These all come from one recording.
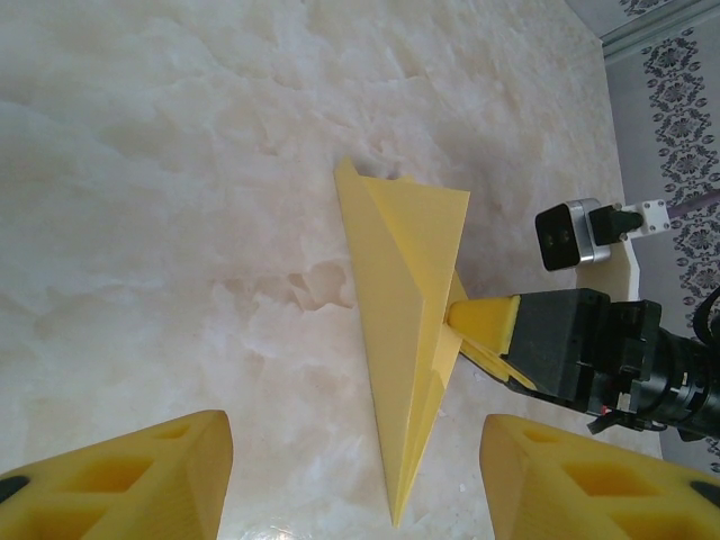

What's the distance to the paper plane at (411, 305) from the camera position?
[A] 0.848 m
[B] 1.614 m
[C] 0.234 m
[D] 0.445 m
C
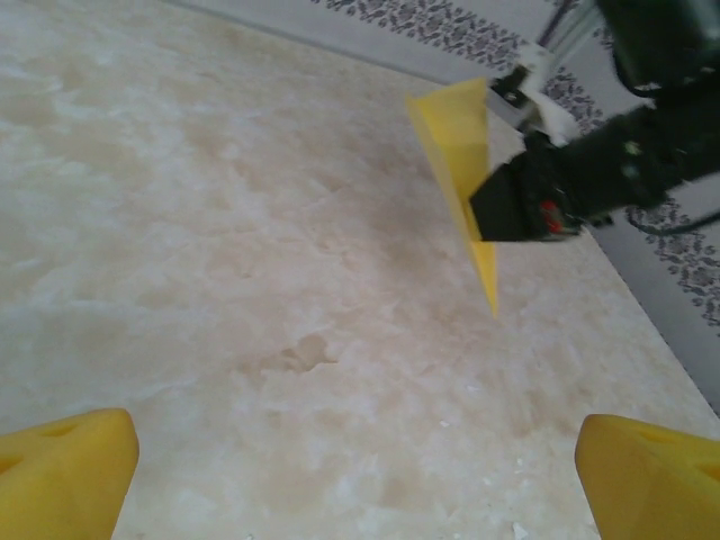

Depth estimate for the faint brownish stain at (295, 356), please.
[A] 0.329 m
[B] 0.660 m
A
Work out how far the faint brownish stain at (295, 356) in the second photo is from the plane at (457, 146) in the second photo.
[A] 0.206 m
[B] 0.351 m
A
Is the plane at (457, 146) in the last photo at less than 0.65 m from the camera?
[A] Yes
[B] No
A
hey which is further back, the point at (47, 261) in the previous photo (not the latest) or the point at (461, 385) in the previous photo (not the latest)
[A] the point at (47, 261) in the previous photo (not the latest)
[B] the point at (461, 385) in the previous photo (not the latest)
B
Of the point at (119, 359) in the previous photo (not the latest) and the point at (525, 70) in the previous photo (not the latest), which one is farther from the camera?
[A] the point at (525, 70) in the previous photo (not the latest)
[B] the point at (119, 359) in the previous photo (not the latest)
A
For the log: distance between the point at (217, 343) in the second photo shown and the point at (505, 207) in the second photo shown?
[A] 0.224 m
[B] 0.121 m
A
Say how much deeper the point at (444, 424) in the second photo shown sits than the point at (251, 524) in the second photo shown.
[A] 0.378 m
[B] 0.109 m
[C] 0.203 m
B
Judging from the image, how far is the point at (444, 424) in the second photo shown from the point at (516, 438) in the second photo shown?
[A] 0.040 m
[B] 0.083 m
B
